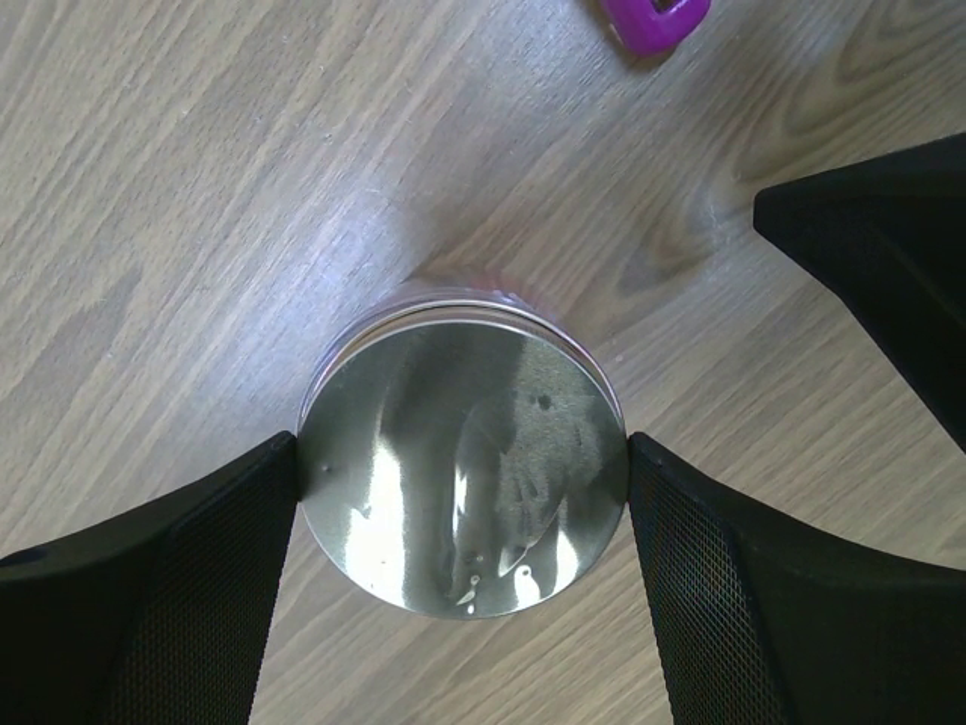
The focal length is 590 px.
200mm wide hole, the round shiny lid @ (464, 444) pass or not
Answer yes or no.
Yes

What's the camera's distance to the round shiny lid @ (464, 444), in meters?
0.135

